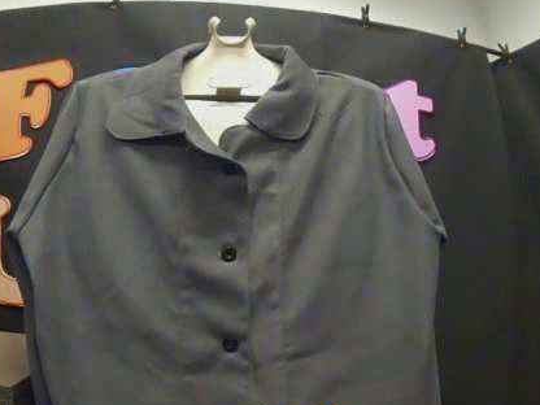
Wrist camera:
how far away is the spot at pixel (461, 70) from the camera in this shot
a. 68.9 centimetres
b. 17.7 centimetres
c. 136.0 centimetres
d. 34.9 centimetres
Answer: c. 136.0 centimetres
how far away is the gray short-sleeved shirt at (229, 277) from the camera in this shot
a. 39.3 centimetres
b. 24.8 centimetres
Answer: a. 39.3 centimetres
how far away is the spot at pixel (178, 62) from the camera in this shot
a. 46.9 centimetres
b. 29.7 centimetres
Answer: a. 46.9 centimetres
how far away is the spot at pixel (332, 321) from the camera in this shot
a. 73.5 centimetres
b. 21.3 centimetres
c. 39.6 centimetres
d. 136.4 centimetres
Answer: c. 39.6 centimetres
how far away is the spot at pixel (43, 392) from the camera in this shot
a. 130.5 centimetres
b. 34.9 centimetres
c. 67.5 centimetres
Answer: b. 34.9 centimetres
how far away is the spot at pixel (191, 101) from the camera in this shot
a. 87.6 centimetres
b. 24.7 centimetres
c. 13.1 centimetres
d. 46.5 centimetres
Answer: d. 46.5 centimetres
